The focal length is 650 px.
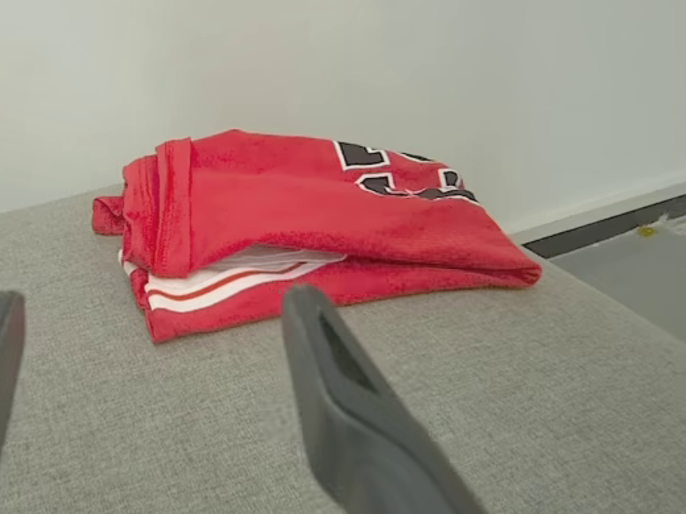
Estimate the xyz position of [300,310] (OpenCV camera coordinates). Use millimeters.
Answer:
(-7, 8, 104)

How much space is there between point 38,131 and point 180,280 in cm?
37.2

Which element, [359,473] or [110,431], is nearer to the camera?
[359,473]

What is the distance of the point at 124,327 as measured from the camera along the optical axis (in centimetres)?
29.7

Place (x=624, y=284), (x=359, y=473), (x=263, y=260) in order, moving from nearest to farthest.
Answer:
(x=359, y=473) < (x=263, y=260) < (x=624, y=284)

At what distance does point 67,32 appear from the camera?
56.8 centimetres

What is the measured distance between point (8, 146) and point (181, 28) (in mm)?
204

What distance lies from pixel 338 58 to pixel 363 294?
0.461m

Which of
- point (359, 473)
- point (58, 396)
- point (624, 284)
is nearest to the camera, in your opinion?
point (359, 473)

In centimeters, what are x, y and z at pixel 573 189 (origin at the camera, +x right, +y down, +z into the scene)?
(30.9, -9.3, 101.0)

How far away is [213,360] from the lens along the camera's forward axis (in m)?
0.281

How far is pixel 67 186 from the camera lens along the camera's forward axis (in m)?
0.620

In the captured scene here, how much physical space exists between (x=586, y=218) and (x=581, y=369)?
2.582ft

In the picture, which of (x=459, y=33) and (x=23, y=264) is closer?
(x=23, y=264)

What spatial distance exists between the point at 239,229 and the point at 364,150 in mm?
134

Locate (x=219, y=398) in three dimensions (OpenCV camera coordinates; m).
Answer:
(-0.050, 0.058, 0.261)

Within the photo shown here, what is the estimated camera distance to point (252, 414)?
0.837 ft

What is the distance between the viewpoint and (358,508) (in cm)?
8.1

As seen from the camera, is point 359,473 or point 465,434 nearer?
point 359,473

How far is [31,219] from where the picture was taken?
0.417 metres

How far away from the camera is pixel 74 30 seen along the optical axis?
1.871ft

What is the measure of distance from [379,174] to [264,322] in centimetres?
14.1

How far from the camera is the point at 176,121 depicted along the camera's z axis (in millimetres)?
656
